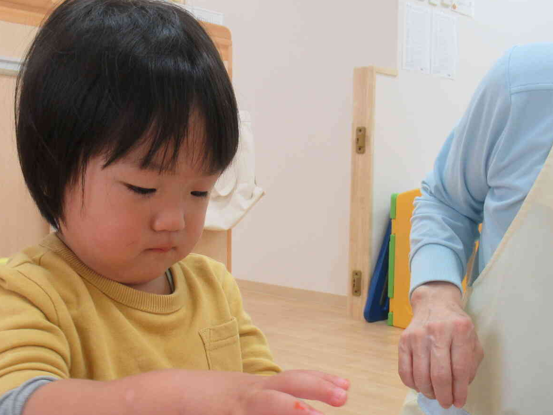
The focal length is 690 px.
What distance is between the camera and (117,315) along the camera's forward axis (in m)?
0.74

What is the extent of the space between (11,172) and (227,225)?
33.5 inches

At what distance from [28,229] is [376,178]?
1954mm

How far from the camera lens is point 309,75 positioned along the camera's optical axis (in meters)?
4.23

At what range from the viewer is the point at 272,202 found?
4.49 metres

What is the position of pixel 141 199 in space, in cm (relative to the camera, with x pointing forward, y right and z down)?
(66, -13, -1)

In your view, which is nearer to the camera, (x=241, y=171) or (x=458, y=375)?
(x=458, y=375)

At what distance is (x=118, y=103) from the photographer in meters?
0.66

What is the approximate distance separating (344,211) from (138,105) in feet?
11.3

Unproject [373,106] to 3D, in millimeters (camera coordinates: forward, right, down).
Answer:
(3773, 528, -546)

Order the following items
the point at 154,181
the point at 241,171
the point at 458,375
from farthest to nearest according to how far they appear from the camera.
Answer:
the point at 241,171 > the point at 458,375 > the point at 154,181

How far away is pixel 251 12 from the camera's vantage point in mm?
4539

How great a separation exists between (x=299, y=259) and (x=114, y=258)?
369 centimetres

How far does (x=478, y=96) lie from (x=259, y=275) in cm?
372

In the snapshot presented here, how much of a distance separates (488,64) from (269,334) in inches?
89.3

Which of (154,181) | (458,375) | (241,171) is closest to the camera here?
(154,181)

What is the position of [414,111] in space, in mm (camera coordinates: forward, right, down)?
(4019, 799, -554)

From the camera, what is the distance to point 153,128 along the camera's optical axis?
662 mm

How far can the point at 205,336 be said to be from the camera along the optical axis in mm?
814

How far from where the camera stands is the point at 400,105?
3937 millimetres

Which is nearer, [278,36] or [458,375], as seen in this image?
[458,375]

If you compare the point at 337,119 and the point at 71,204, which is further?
the point at 337,119

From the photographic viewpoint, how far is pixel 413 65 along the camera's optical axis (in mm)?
3935
